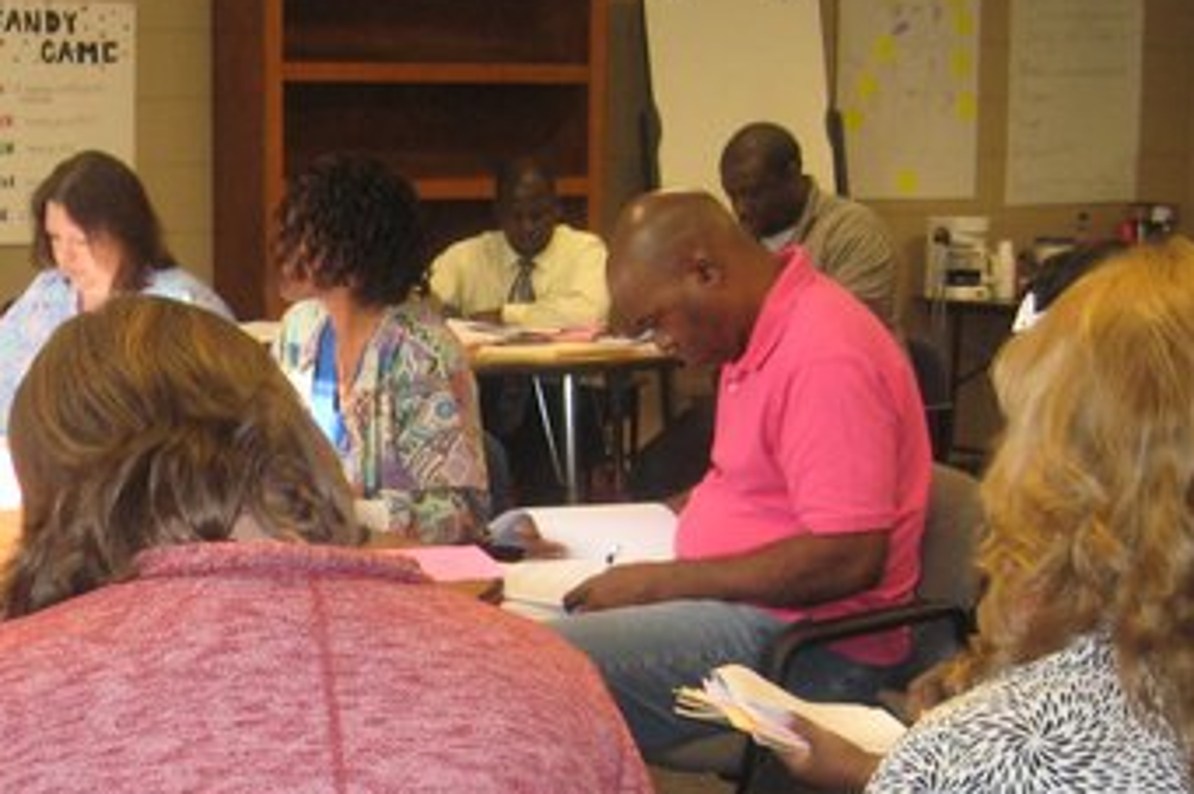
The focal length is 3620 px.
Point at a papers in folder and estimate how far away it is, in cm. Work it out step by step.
Position in the image: (782, 711)
Endpoints: (677, 690), (901, 732)
Size in the image = sqrt((901 - 677)**2 + (732 - 690)**2) = 228 px
Actual size ~ 26.6 cm
Depth = focal length * actual size / size in the image = 3620 * 26.6 / 228 = 422.3 cm
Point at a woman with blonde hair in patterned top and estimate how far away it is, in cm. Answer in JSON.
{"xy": [1136, 690], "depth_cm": 336.5}
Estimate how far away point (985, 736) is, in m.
3.369
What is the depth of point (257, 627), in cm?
316.8
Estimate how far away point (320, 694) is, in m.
3.147
